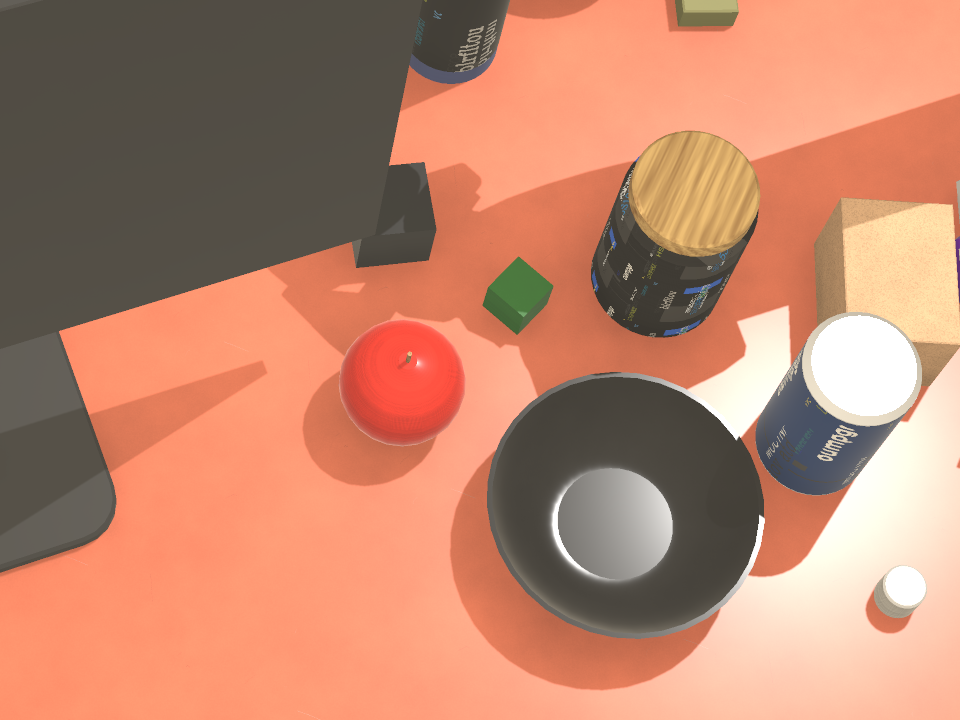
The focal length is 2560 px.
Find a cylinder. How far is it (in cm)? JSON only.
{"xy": [900, 591], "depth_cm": 143.2}
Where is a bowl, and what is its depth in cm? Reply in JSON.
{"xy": [625, 505], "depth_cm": 145.0}
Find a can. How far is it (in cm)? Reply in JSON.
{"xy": [838, 403], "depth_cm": 136.0}
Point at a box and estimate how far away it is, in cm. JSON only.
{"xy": [893, 272], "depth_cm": 145.7}
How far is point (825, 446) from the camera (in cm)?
139.8
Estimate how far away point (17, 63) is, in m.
1.059
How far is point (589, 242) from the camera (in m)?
1.514
